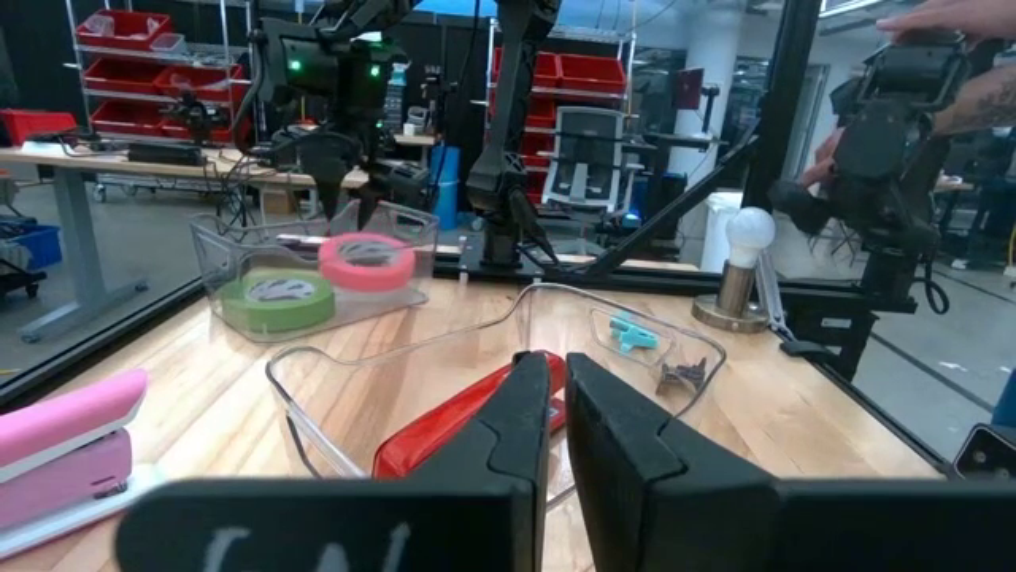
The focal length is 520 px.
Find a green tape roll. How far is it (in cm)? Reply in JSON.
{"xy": [280, 301], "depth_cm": 55.2}
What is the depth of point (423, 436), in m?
0.318
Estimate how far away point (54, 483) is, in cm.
27.8
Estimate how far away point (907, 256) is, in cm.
76.5
